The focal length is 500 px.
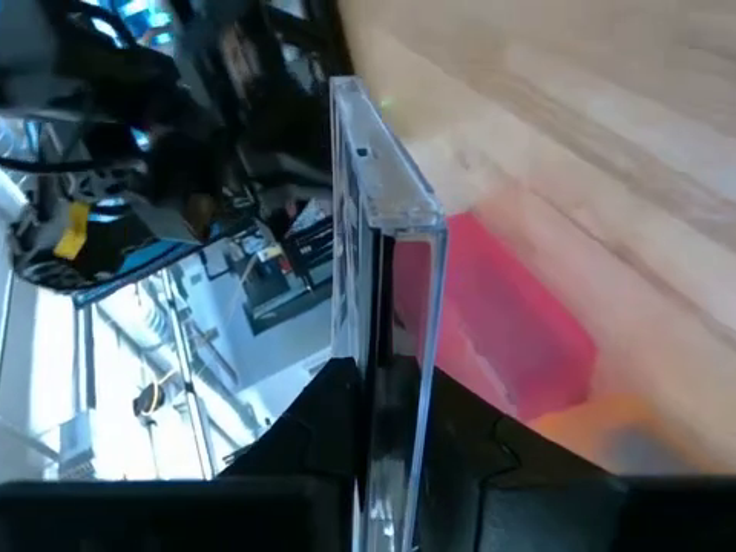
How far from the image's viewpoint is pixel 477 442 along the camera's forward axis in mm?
68

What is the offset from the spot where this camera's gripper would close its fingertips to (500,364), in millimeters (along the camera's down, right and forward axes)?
(39, 87, 228)

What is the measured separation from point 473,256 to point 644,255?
16.4cm

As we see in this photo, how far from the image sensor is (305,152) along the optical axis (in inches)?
11.39

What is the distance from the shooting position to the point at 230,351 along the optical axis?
135.08 inches

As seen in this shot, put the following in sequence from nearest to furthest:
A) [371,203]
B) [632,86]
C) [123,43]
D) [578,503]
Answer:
1. [578,503]
2. [371,203]
3. [632,86]
4. [123,43]

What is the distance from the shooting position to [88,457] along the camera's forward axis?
2.831 meters

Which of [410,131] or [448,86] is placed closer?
[448,86]

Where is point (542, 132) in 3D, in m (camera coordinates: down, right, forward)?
(-0.081, 0.097, 0.289)

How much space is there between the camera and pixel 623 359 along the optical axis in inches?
12.60

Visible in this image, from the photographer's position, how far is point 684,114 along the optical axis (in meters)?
0.196

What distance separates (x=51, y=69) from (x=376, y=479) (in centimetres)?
28.0

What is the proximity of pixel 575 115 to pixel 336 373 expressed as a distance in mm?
218

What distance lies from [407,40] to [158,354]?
11.194 ft

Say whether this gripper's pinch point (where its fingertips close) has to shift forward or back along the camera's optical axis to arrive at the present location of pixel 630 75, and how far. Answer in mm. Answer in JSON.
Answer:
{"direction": "forward", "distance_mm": 102}

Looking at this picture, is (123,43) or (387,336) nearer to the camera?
(387,336)

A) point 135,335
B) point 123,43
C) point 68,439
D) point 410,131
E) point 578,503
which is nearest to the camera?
point 578,503

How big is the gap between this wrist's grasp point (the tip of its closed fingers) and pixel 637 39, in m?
0.177

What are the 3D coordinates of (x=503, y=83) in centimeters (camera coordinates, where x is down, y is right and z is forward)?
(-11.4, 8.0, 30.2)

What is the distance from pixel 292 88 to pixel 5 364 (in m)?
3.289

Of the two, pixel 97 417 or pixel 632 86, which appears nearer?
pixel 632 86

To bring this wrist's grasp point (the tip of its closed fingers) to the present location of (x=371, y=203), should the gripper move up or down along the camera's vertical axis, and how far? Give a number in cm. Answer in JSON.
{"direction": "up", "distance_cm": 3.1}

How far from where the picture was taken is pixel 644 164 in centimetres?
22.7

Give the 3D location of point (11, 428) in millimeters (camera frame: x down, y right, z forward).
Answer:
(856, -1997, 2586)

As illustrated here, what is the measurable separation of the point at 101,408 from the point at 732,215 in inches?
136.87

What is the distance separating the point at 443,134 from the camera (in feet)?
1.383

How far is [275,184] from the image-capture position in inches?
11.72
